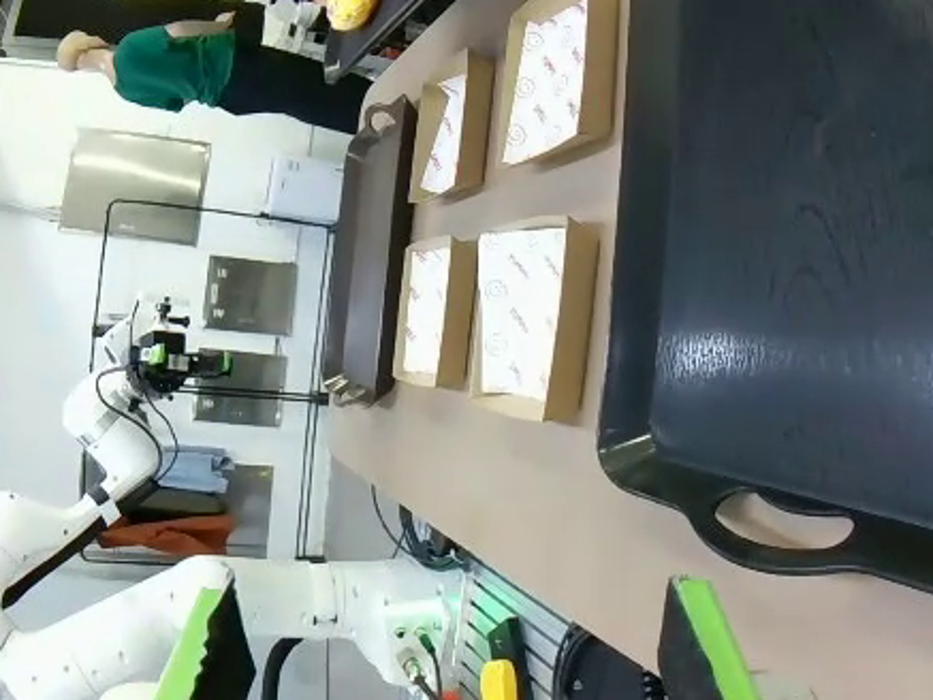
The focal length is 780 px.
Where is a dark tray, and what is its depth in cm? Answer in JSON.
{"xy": [374, 212], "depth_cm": 98.8}
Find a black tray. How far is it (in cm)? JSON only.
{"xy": [844, 336], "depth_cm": 31.5}
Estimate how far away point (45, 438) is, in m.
3.65
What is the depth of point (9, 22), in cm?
337.5
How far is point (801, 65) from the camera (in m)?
0.34
